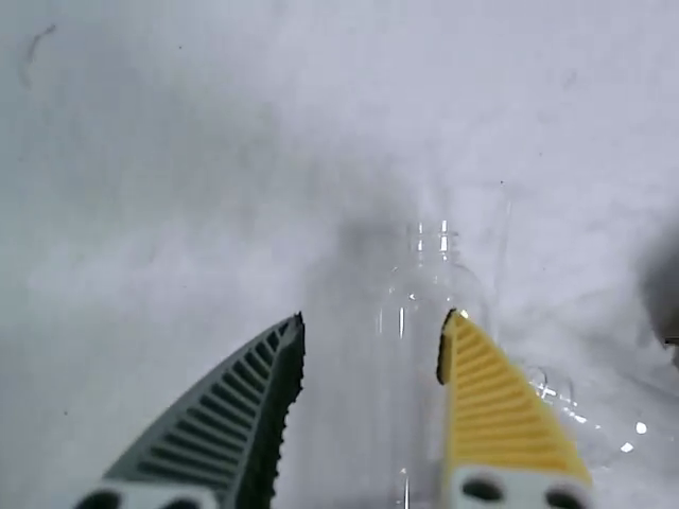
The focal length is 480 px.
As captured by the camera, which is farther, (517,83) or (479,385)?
(517,83)

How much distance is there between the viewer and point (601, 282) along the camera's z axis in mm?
203

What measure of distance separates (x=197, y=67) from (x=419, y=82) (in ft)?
0.281

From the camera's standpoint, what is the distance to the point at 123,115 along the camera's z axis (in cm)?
16.9

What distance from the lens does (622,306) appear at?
0.205 meters

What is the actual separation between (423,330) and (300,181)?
0.074 m

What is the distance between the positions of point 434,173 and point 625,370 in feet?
0.384

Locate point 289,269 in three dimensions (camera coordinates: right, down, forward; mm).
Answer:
(-19, 5, 178)

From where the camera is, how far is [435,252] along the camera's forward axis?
0.623 ft

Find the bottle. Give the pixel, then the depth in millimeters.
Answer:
(424, 287), 187 millimeters

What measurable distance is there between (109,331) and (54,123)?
0.072 meters

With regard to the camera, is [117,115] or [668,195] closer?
[117,115]

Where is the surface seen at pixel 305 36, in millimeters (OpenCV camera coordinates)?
(-13, -84, 184)

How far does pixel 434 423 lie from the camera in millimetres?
181

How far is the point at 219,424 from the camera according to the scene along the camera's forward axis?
0.092 metres

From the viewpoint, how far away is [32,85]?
0.160 metres

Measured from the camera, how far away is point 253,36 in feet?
0.591
